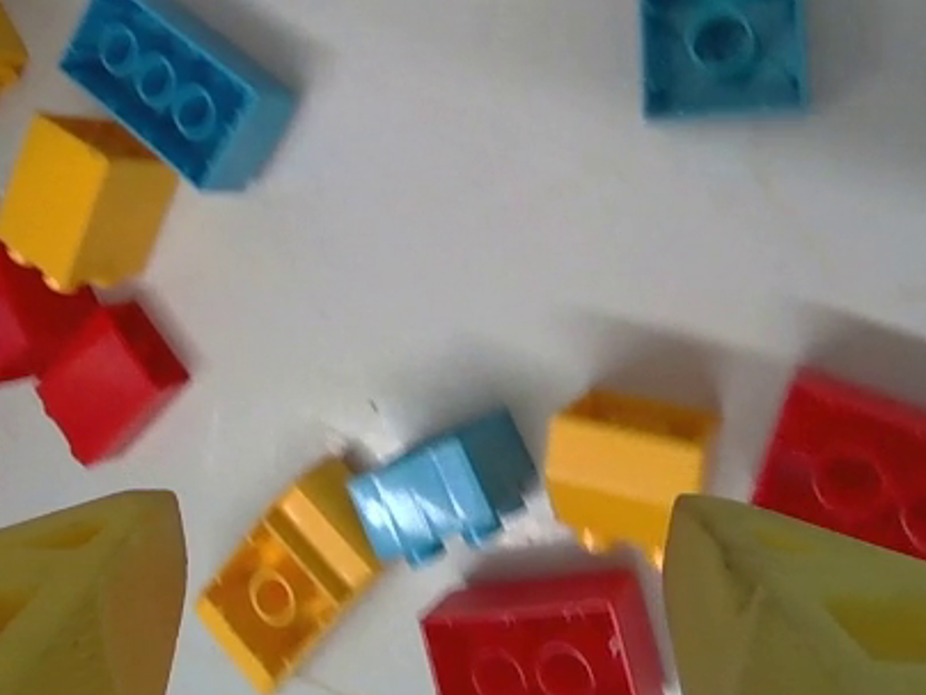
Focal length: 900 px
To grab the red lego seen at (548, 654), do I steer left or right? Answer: right
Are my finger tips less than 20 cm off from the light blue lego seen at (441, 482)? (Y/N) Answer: Y
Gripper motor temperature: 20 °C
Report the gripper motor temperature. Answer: 20 °C
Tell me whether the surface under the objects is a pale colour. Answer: Yes, the surface is a pale whitish grey.
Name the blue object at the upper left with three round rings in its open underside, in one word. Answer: Brick
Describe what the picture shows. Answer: Red, yellow and blue toy bricks lie scattered on a pale surface, with two yellowish gripper fingers at the lower corners.
